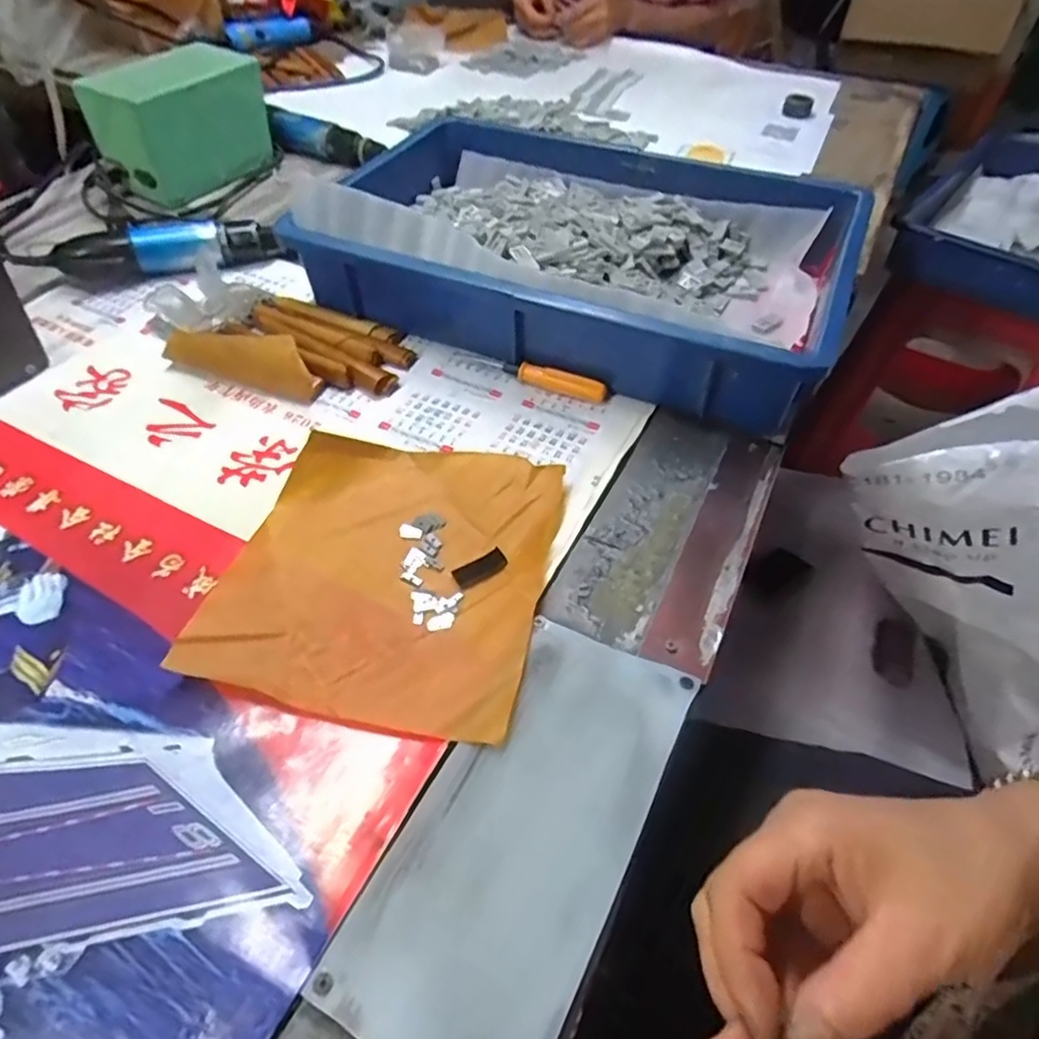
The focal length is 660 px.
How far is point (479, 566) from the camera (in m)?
0.388
